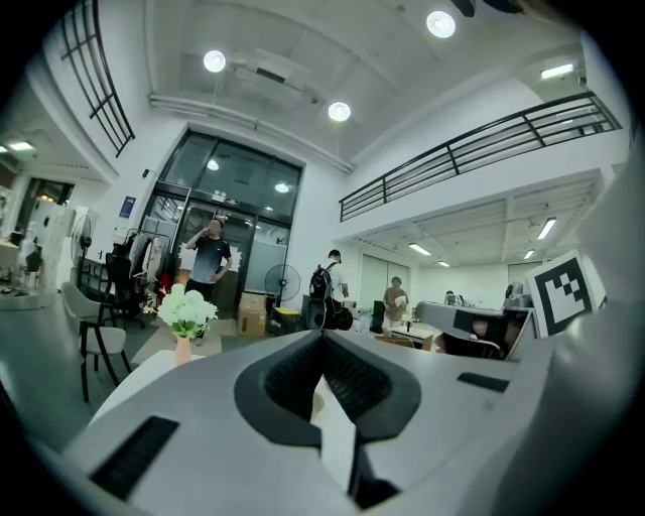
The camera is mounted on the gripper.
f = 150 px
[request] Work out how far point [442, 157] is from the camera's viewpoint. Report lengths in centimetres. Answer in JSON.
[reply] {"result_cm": 225.0}
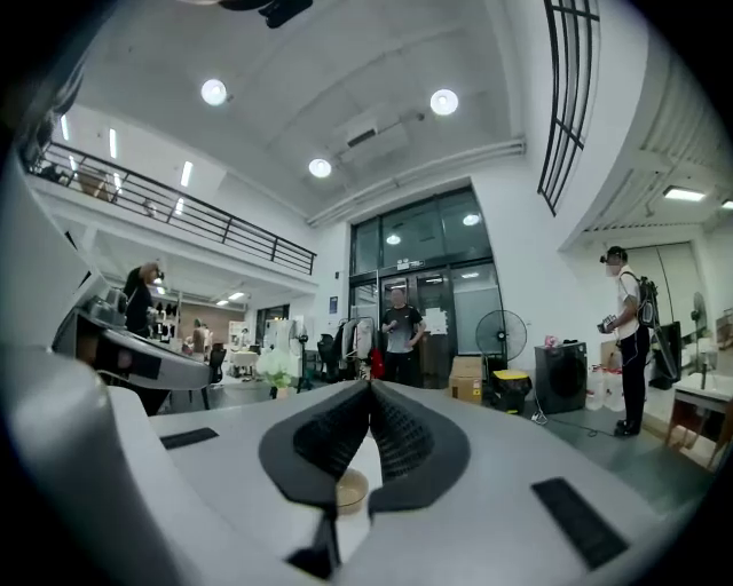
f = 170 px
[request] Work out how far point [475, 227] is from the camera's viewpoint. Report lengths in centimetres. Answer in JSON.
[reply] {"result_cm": 358.3}
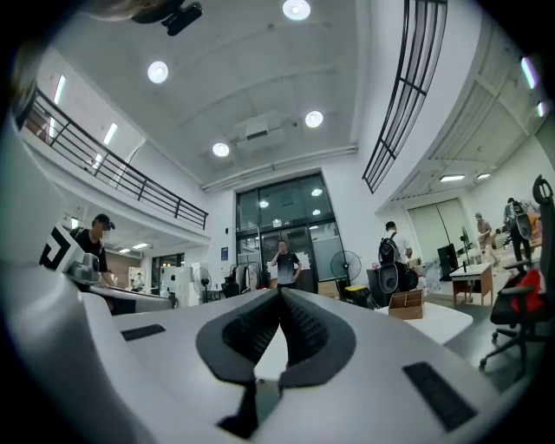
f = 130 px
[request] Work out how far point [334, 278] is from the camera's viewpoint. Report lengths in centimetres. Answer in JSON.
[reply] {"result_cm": 386.4}
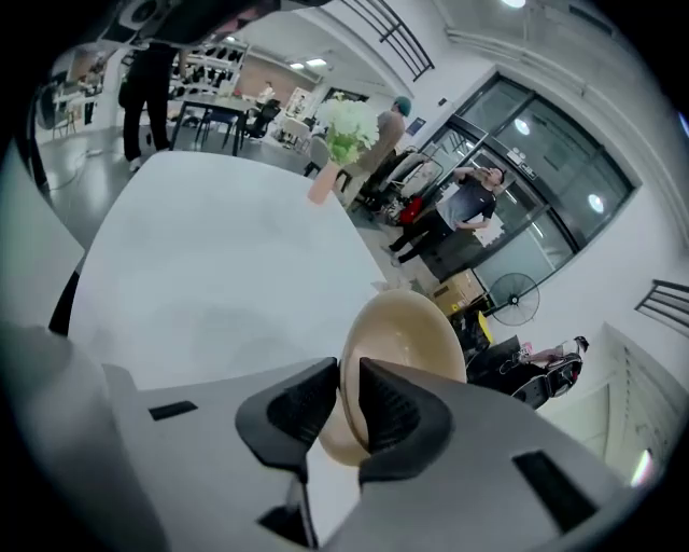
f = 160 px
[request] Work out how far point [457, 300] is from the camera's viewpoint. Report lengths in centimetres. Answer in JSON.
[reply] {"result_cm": 229.4}
